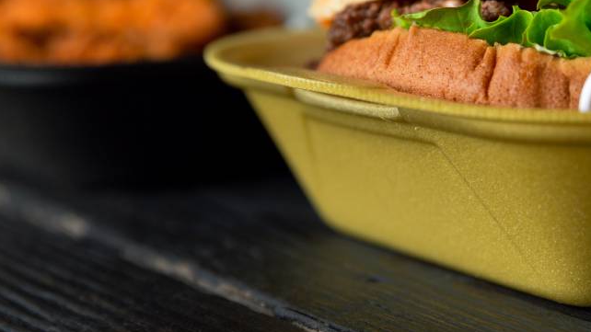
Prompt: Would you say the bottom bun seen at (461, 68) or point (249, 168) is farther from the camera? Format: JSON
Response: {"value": "point (249, 168)"}

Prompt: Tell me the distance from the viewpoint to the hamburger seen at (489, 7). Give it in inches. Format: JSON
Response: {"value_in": 19.3}

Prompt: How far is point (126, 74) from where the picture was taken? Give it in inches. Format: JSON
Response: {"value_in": 23.6}

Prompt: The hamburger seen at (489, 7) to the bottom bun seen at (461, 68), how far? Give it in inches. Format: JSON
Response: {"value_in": 1.2}

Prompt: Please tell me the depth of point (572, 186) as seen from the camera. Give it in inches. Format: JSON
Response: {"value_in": 17.4}

